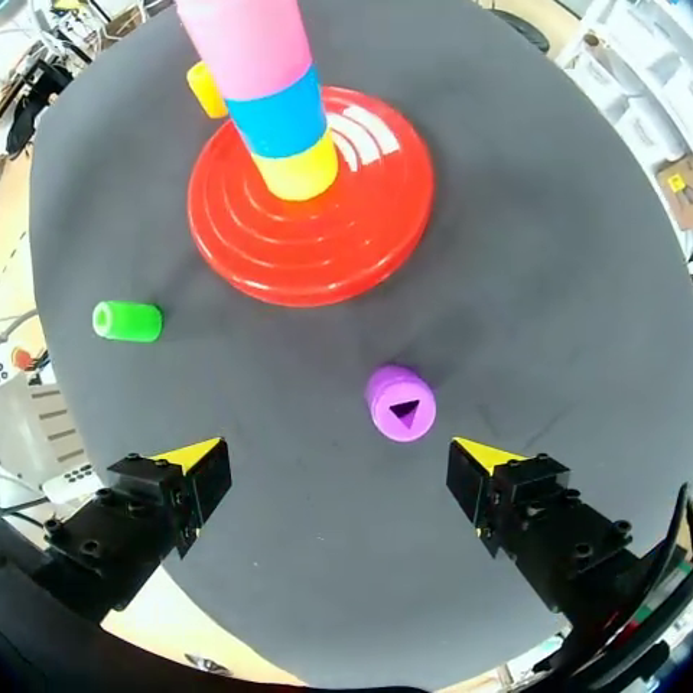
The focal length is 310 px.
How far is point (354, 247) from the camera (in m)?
0.170
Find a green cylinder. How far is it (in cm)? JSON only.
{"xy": [124, 321], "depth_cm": 16.1}
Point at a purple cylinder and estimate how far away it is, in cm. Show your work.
Pixel: (400, 397)
Opposite edges: (377, 425), (422, 381)
Size in the image = √((422 − 377)² + (425 − 381)²) = 63 px
Physical size ≈ 2.9 cm
Distance from the camera = focal length × physical size ÷ size in the image = 310 × 2.9 ÷ 63 = 14.3 cm
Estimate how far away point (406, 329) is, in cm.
19.0
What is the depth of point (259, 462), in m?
0.194
